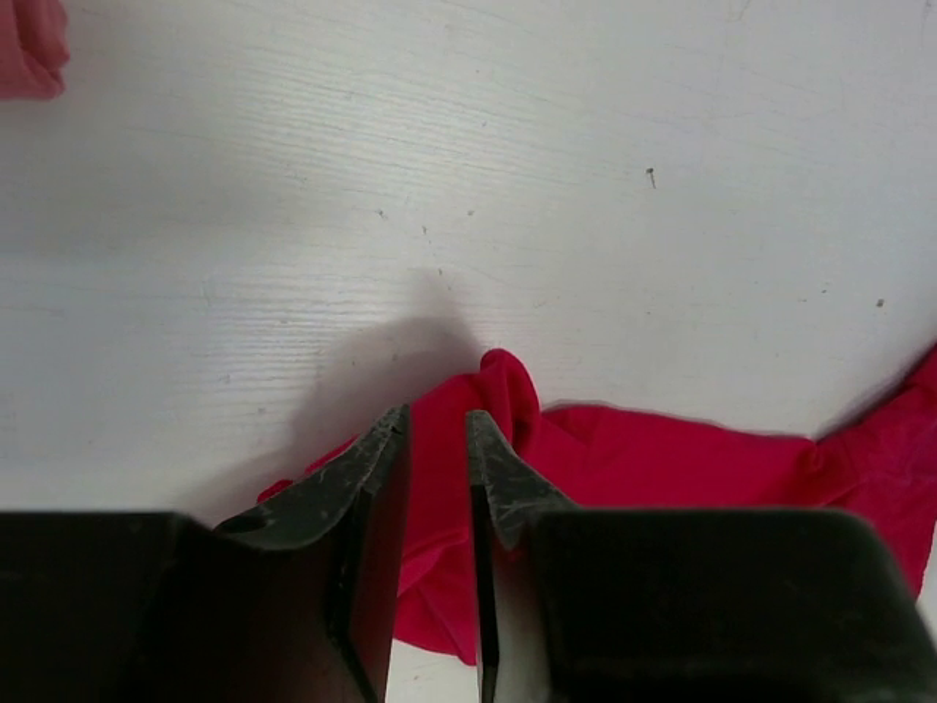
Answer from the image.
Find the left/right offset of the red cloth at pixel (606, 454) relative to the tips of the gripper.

3 inches to the right

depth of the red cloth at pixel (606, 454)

~12 inches

